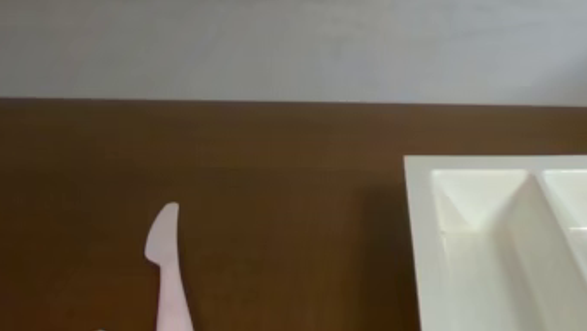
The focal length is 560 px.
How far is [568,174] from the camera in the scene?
37.2 centimetres

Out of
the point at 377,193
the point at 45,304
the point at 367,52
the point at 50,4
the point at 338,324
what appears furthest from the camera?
the point at 50,4

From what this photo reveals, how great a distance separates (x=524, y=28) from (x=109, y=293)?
45.4cm

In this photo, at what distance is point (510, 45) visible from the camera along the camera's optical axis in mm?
561

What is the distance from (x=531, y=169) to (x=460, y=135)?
162 mm

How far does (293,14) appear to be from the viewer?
0.589 metres

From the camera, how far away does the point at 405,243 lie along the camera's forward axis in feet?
1.290

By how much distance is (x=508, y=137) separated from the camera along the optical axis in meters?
0.525

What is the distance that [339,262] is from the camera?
1.255ft

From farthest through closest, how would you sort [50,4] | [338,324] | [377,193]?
[50,4] > [377,193] > [338,324]

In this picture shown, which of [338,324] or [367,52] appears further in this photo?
[367,52]

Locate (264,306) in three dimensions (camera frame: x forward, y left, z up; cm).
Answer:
(35.2, 1.7, -8.8)

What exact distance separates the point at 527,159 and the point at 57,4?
20.12 inches

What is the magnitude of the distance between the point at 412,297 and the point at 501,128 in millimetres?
265

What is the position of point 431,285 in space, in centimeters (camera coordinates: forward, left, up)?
(28.8, -7.3, -6.3)

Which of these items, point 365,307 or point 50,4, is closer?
point 365,307

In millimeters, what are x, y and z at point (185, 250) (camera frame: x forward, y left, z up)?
(411, 76, -61)

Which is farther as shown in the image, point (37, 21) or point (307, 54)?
point (37, 21)

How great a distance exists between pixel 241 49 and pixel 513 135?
30.0cm

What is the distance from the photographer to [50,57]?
0.663 metres

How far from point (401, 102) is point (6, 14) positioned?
439mm

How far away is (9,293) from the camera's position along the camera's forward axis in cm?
38.7

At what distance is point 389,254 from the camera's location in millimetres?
385
